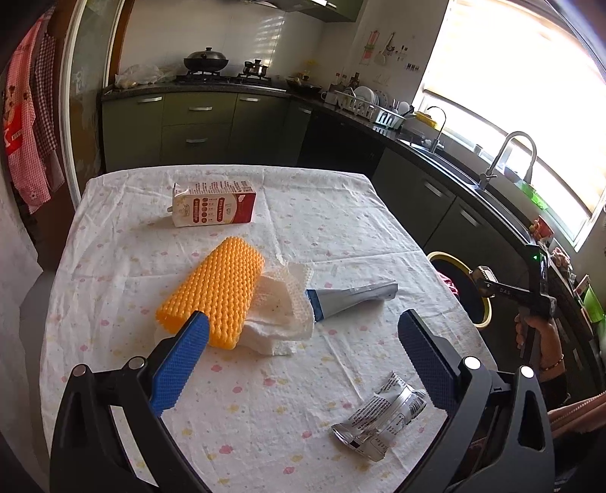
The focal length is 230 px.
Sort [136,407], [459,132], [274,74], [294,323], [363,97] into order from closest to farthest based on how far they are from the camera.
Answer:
[136,407], [294,323], [459,132], [363,97], [274,74]

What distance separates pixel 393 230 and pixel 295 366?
34.2 cm

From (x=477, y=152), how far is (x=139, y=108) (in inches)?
77.87

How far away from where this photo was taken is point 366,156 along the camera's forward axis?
1035 millimetres

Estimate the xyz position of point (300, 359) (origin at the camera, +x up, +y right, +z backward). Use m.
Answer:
(-0.105, -0.001, -0.208)

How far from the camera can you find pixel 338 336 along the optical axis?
23.8cm

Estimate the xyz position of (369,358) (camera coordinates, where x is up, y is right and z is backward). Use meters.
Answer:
(-0.117, 0.073, -0.226)

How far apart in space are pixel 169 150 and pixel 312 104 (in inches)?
36.62

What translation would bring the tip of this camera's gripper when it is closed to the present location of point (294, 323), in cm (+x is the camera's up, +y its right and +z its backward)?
(-3.2, -0.6, -7.6)

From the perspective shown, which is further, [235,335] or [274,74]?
[274,74]

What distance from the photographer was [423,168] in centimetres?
80.9

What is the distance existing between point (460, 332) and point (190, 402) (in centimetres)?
36.6

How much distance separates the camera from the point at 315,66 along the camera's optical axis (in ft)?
5.328

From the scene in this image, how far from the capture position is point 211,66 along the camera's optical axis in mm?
1083

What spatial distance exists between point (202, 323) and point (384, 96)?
1805mm

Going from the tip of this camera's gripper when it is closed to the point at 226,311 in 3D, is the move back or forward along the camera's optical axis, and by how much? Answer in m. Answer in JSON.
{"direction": "forward", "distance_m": 0.038}

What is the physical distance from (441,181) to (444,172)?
0.149 feet

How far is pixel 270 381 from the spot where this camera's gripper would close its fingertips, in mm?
102

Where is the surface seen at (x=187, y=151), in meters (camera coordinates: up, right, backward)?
(0.627, -0.725, -1.268)

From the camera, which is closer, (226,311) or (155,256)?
(226,311)

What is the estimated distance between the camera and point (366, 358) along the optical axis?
225 mm

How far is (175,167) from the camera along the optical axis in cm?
35.5

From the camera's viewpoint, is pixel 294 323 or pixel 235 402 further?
pixel 294 323

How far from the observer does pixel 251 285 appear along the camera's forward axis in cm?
21.8

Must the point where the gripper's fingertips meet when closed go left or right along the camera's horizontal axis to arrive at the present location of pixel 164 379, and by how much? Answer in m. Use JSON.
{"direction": "left", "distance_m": 0.048}

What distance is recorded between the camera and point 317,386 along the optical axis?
19.1cm

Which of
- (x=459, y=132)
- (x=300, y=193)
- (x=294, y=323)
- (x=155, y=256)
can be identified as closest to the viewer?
(x=294, y=323)
